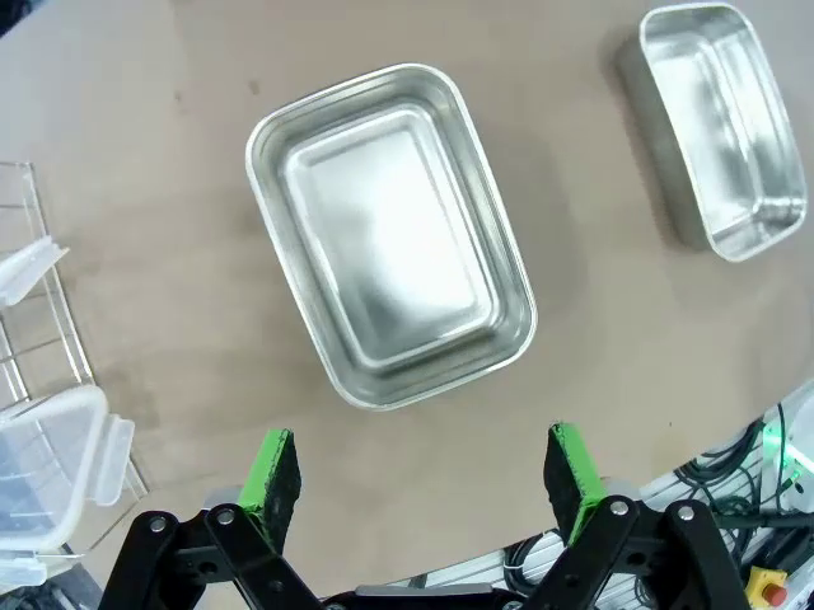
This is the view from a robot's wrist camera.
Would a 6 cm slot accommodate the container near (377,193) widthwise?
Nope.
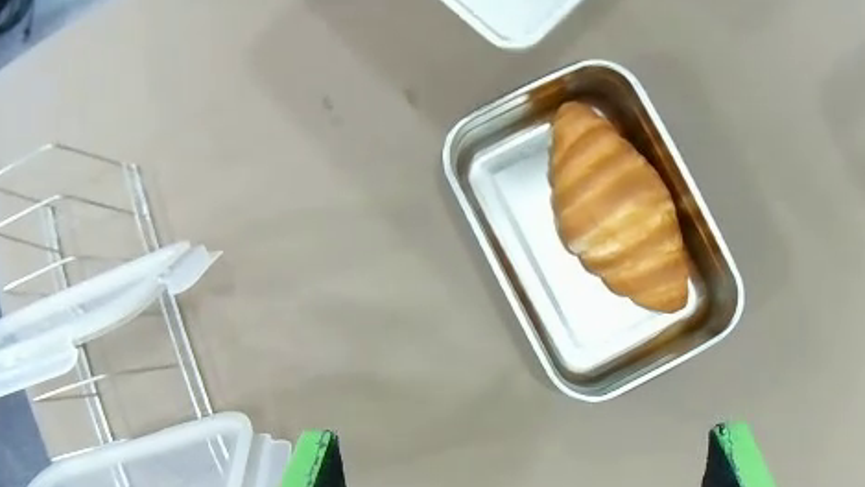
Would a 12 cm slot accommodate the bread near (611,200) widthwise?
Yep.
